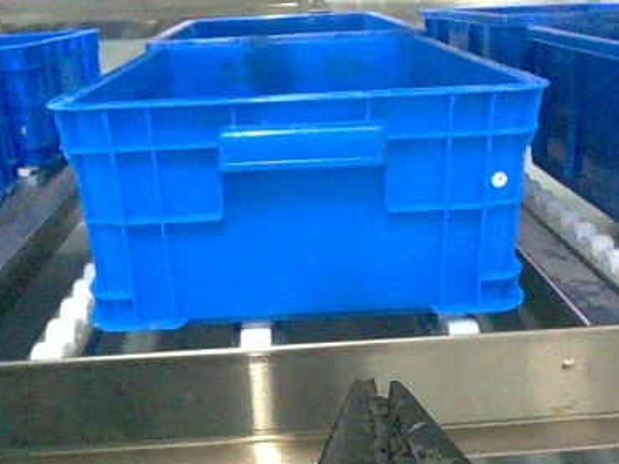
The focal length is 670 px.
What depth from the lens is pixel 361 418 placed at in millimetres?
88

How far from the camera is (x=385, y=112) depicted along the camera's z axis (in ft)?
1.385

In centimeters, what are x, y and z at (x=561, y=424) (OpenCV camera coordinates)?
(17.2, 13.2, 44.8)

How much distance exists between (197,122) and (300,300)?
145 mm

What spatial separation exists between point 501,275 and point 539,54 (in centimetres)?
46.3

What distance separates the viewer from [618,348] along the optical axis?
42.7cm

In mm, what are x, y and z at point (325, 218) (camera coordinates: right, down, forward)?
(11, -9, 451)

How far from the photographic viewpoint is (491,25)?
0.890 metres

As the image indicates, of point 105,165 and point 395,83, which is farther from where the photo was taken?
point 395,83

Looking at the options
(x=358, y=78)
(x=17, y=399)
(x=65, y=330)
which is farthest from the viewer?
(x=358, y=78)

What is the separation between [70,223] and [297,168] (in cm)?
43.8

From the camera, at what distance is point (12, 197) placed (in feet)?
2.785

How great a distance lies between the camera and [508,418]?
0.440 m

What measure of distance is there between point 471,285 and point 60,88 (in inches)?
30.65

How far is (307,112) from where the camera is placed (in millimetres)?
421

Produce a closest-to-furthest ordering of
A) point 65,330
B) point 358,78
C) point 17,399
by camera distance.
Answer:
point 17,399, point 65,330, point 358,78

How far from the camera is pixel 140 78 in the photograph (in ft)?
2.174

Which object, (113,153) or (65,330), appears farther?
(65,330)

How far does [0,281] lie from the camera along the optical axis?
1.810 feet

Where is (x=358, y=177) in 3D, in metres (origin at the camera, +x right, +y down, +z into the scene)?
(0.032, -0.036, 0.440)

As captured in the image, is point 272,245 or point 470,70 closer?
point 272,245

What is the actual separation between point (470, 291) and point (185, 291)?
0.666 feet

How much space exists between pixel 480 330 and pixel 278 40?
1.657ft
